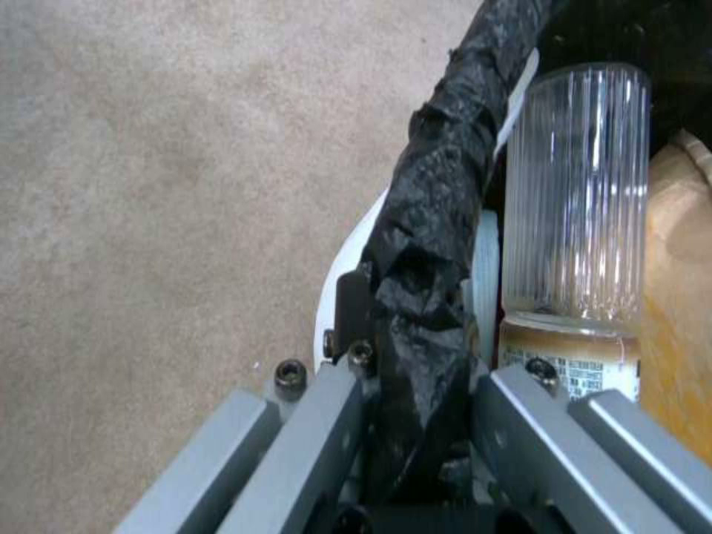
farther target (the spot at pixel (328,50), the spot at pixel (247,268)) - the spot at pixel (328,50)
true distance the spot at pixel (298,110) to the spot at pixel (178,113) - 20 centimeters
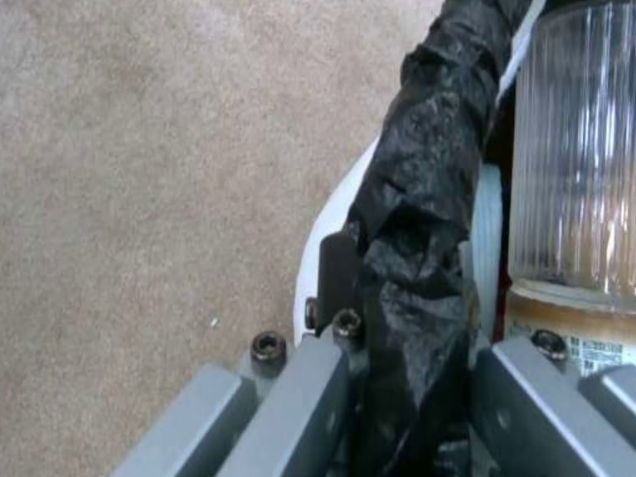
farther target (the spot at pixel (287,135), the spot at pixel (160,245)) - the spot at pixel (287,135)
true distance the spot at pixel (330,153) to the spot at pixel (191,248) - 21 centimeters
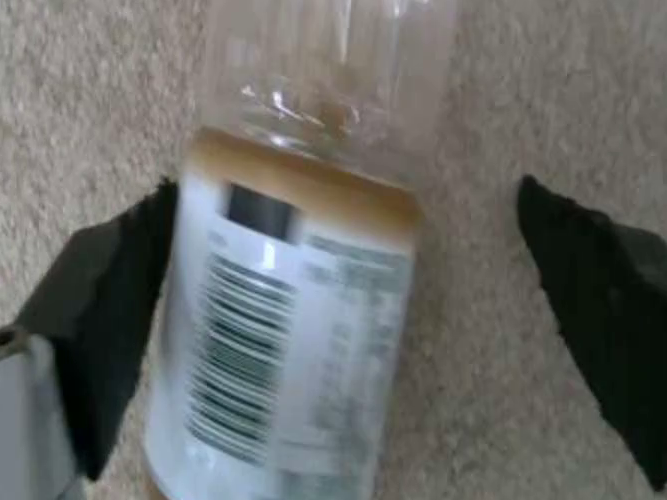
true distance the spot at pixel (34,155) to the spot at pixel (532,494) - 16 centimeters
